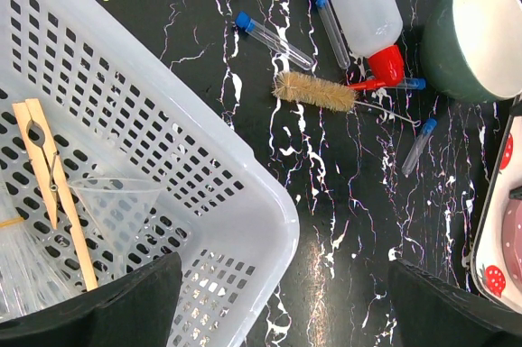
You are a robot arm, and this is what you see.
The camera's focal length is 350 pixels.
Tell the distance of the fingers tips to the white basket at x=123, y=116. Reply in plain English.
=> The Euclidean distance from the gripper fingertips to the white basket is 16.0 cm.
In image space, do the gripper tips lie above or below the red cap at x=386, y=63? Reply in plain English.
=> In the photo, the gripper tips are below the red cap at x=386, y=63.
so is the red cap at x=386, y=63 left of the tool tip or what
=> No
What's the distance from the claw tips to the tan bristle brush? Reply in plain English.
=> The distance separating the tan bristle brush from the fingertips is 24.2 cm.
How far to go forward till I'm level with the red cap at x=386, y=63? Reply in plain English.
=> The remaining forward travel before the fingers are even with the red cap at x=386, y=63 is 28.6 cm.
